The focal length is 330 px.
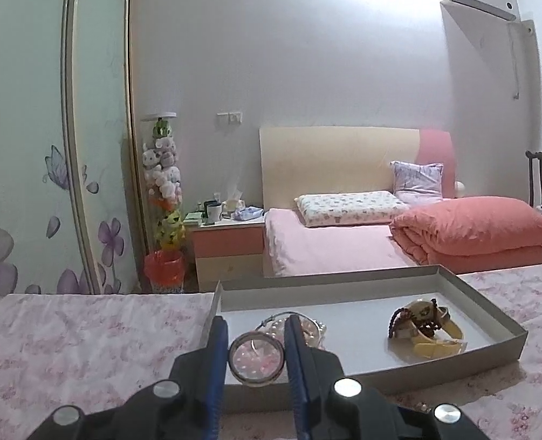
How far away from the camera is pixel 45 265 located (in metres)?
1.094

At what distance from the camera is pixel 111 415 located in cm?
6.3

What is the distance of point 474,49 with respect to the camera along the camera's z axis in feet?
7.184

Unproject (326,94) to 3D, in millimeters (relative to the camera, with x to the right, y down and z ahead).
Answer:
(393, -894, 2222)

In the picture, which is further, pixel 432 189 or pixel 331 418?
pixel 432 189

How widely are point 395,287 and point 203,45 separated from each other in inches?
87.35

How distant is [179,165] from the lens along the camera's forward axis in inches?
88.71

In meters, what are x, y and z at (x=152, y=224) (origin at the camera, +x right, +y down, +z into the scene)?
(-0.818, 0.024, 2.192)

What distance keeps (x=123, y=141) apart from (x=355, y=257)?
163.3 cm

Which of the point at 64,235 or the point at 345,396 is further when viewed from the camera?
the point at 64,235

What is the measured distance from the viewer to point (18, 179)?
0.948m

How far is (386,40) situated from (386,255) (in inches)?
68.49

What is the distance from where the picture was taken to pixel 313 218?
187.8cm

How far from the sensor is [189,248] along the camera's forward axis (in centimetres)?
214.1

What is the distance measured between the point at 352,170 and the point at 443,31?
150.6cm

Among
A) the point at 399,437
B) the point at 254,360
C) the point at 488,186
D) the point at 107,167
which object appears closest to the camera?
the point at 399,437

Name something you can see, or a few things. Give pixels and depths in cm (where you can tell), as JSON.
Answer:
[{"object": "grey shallow cardboard tray", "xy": [495, 312], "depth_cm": 31.2}, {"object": "thin silver metal ring", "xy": [256, 358]}]

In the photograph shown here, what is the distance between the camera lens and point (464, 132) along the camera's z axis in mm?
2328
